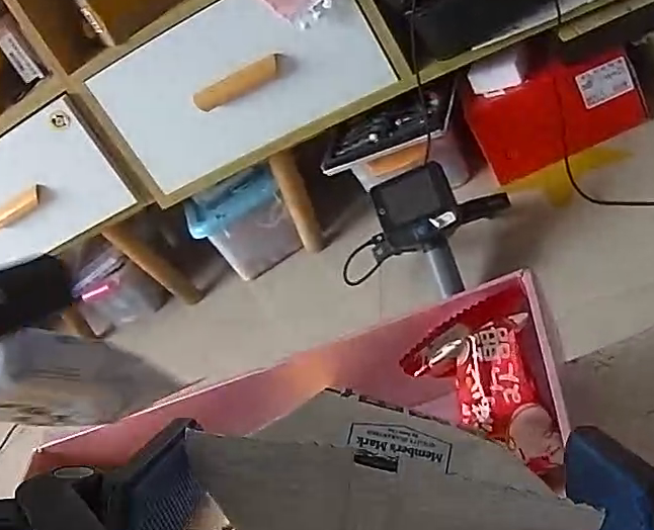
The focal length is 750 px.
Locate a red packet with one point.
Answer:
(495, 382)

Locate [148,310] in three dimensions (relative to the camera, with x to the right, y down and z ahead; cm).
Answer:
(-29.3, 7.4, 121.0)

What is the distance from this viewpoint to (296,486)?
12.5cm

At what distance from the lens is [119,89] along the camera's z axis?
92.6 cm

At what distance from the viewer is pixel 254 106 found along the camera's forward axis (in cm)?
93.8

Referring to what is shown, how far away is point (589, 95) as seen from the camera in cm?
89.9

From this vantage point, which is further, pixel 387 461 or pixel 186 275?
pixel 186 275

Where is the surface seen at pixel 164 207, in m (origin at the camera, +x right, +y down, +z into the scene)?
(-0.228, -0.079, 1.038)

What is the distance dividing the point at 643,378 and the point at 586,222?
2.055 ft

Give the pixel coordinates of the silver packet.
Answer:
[55, 382]

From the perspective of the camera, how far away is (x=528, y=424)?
24.3 centimetres

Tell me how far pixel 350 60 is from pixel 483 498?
0.83 metres

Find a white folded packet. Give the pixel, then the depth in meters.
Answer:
(389,524), 0.123 meters

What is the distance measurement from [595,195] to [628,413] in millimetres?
674

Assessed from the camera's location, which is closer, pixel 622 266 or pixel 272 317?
pixel 622 266

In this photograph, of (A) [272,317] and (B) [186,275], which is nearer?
(A) [272,317]

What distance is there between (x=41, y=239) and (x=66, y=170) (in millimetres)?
131

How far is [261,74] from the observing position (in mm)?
898

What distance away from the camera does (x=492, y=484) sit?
0.391 feet

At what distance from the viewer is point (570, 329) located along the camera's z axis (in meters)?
0.74
